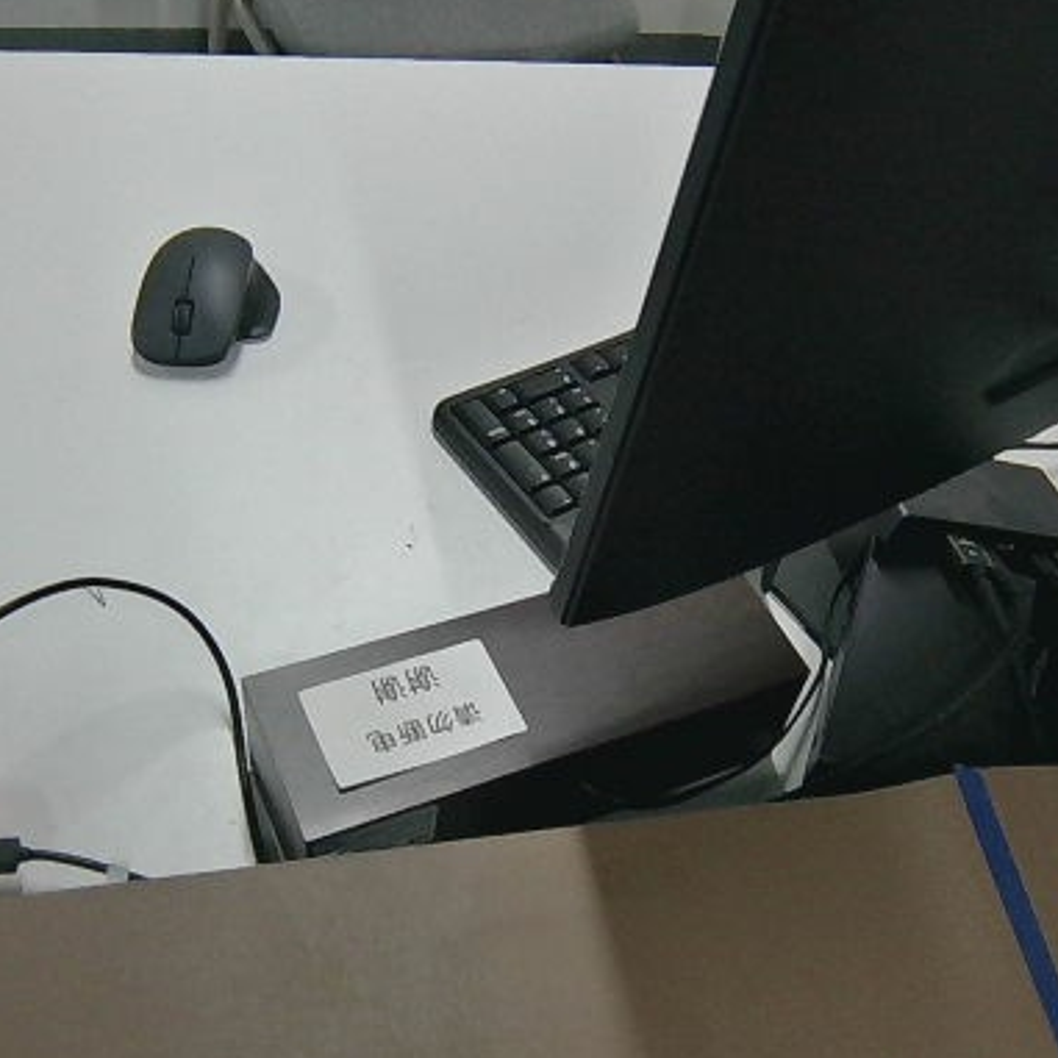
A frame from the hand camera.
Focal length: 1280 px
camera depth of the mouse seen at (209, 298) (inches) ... 28
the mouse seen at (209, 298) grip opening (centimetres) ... 8
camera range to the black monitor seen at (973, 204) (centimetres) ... 38
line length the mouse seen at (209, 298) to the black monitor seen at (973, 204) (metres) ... 0.46
